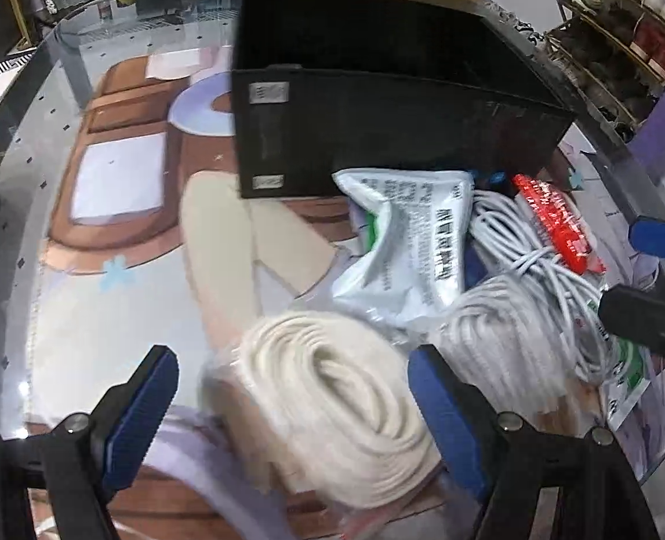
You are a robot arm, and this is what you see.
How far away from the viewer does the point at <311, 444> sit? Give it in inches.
4.4 inches
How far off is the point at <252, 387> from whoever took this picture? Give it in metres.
0.120 metres
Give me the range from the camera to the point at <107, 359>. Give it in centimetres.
12.4 centimetres
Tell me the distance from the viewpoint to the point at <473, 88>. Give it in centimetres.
12.9 centimetres
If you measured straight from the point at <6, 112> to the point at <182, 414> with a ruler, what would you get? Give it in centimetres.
33.1 centimetres
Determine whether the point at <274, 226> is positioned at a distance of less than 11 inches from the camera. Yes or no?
Yes
